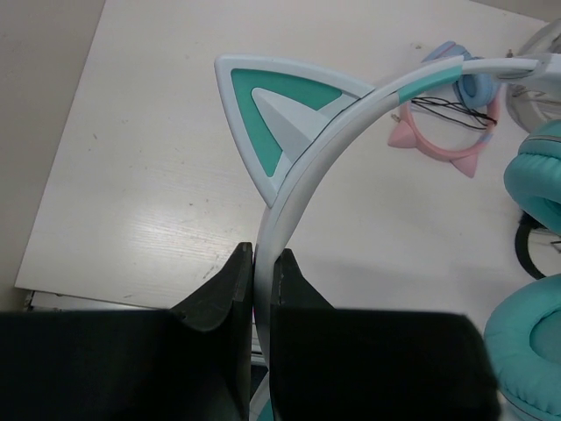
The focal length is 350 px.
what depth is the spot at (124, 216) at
About 0.519 meters
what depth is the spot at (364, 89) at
About 0.114 meters
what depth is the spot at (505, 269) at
About 0.599 meters
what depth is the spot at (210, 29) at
About 0.605 meters
